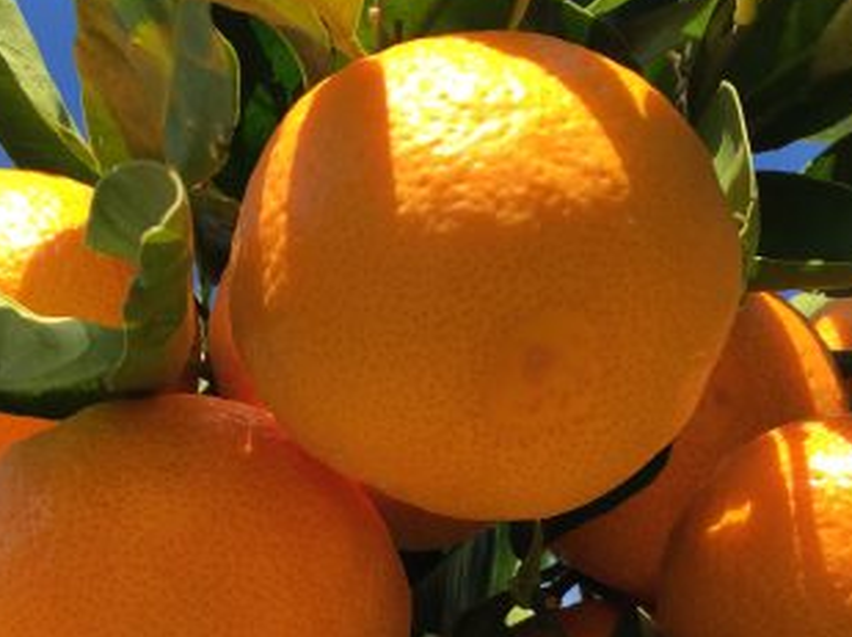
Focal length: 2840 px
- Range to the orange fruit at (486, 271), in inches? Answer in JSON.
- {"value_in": 15.1}
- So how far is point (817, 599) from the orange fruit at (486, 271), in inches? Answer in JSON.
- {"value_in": 3.1}
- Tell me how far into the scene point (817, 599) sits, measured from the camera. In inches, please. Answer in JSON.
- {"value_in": 16.6}
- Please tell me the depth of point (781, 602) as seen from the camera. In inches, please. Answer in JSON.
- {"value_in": 16.7}
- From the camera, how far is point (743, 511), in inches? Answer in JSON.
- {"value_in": 17.0}
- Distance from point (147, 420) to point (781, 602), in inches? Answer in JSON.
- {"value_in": 3.9}
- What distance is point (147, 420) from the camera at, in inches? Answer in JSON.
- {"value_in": 16.4}
